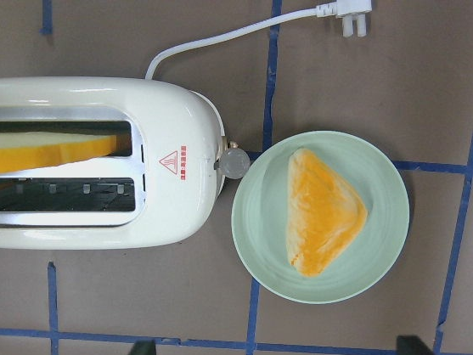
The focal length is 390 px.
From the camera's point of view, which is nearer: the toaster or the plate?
toaster

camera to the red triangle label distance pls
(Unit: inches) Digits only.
11.4

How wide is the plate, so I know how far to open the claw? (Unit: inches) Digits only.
7.7

